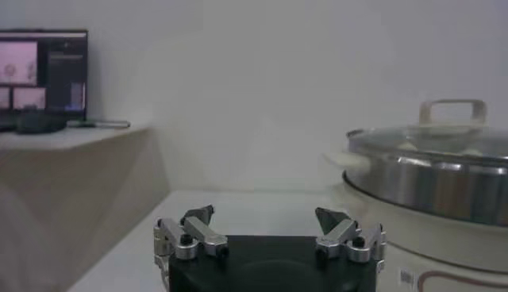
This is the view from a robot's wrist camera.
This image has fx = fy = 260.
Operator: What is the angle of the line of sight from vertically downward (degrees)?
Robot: 76
